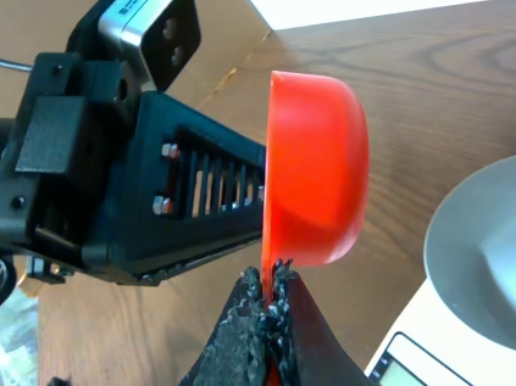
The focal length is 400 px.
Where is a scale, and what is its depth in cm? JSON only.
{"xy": [433, 353], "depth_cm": 25.4}
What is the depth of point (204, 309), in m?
0.460
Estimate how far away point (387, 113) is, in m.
0.480
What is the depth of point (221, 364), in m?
0.061
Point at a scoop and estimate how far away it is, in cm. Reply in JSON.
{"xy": [316, 126], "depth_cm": 11.4}
